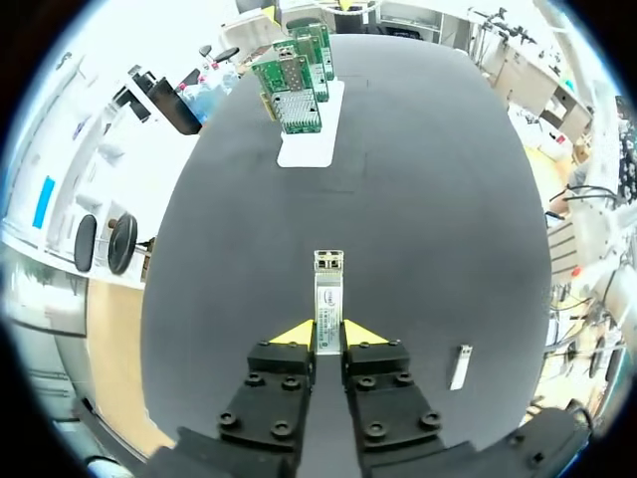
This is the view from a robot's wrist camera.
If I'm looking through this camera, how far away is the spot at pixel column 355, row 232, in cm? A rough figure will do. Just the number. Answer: 24
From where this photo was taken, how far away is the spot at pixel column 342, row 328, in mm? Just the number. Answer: 102
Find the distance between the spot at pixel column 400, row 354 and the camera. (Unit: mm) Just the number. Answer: 73
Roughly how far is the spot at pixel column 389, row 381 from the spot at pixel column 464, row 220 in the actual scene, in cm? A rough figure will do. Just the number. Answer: 24
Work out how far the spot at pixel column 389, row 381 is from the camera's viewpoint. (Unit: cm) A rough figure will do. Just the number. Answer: 6
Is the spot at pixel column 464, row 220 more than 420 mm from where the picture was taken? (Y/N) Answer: N.
